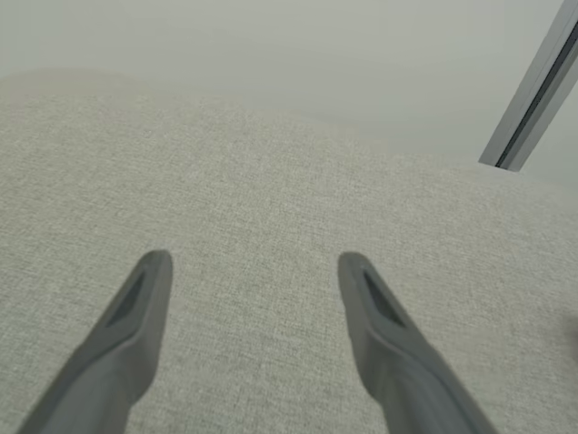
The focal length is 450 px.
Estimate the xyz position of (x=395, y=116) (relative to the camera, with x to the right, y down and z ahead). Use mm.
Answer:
(168, -160, 713)

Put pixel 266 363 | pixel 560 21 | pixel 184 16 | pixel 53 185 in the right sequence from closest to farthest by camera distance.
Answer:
pixel 266 363 < pixel 53 185 < pixel 560 21 < pixel 184 16

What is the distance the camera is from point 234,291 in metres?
0.221

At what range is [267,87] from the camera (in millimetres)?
721

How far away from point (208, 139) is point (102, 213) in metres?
0.126

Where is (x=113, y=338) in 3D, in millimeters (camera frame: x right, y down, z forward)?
(-30, 20, 74)

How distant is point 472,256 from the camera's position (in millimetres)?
285

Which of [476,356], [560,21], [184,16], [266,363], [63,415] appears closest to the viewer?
[63,415]

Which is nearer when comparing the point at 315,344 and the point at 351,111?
the point at 315,344

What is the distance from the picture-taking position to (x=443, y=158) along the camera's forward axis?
434 mm

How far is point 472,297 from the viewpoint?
0.251 m

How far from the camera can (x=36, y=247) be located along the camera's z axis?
0.725ft

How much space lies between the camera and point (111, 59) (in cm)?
73.8

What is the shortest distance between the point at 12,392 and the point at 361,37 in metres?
0.633

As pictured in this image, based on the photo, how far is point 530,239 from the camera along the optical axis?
317mm

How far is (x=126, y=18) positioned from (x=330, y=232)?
60.1 centimetres

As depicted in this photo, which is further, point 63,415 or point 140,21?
point 140,21

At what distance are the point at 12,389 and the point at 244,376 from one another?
90 millimetres

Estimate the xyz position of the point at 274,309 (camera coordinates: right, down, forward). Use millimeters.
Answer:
(-7, 45, 216)

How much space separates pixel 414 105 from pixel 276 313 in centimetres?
56.9

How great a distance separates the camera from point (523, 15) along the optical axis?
0.611 meters

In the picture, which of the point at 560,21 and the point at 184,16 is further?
the point at 184,16

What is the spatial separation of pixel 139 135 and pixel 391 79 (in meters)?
0.460
